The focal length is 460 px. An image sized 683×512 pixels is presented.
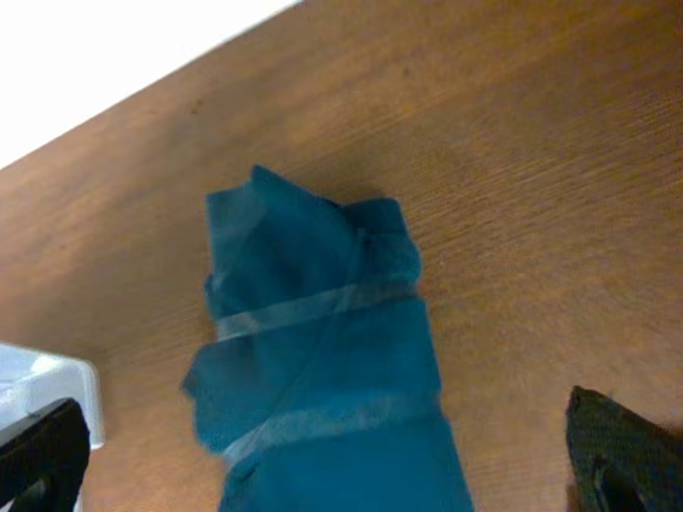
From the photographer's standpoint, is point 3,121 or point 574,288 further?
point 3,121

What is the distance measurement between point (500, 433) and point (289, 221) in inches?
6.30

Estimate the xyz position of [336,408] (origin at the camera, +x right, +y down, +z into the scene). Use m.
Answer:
(-0.003, 0.073, 0.220)

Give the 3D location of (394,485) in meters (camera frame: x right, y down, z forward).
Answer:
(0.023, 0.102, 0.207)

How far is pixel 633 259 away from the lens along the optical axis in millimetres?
254

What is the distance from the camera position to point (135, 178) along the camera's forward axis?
382 millimetres

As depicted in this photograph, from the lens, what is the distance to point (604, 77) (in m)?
0.29

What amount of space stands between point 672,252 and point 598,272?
36 mm

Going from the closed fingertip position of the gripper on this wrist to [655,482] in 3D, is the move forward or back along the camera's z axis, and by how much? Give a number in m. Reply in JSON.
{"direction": "back", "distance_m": 0.025}

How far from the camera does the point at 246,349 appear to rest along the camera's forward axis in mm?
241

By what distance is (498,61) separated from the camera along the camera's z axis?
31.0cm

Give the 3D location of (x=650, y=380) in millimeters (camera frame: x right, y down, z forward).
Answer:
(152, 61, 238)

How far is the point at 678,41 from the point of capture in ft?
0.92

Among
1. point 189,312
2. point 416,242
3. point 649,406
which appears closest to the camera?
point 649,406

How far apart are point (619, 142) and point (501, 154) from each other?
2.47 inches

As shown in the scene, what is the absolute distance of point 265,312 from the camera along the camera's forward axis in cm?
24.6

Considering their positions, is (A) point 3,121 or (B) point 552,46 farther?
(A) point 3,121

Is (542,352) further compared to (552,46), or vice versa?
(552,46)

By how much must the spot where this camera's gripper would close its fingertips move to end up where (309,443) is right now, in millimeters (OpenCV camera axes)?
(-8, 53, 120)

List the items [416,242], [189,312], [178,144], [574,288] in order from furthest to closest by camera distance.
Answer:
[178,144] > [189,312] > [416,242] > [574,288]

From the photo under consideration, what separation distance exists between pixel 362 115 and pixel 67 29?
247 mm

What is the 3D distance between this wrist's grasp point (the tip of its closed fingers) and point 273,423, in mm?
136

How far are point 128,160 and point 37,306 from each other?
14.9cm

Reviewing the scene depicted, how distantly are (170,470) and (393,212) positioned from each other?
0.735 ft

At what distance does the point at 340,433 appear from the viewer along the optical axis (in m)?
0.21

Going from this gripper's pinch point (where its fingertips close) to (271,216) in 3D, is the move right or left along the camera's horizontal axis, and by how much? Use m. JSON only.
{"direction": "left", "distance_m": 0.033}

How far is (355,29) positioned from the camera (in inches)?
13.92
